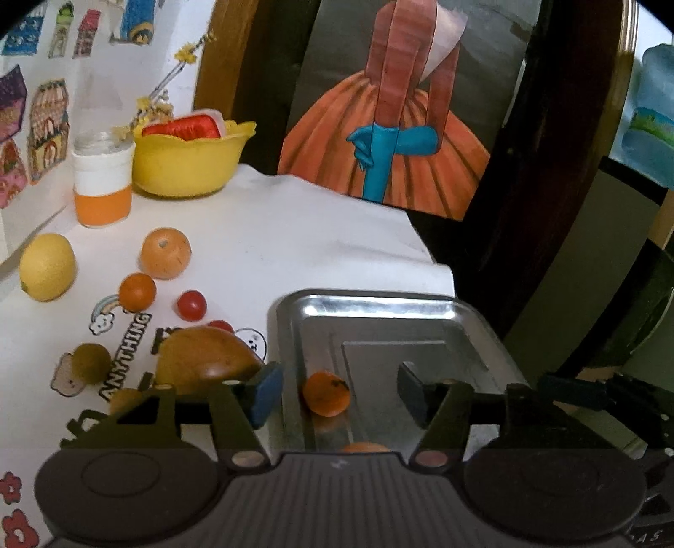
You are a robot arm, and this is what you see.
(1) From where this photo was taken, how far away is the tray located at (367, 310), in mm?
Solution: 286 millimetres.
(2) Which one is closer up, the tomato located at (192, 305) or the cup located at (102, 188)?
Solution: The tomato.
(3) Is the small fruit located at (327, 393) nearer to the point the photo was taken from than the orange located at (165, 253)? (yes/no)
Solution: Yes.
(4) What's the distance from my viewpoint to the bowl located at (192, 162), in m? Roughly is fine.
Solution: 0.34 metres.
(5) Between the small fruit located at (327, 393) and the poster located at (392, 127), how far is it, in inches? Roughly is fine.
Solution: 30 inches.
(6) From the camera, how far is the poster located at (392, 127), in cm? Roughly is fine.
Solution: 73 centimetres.
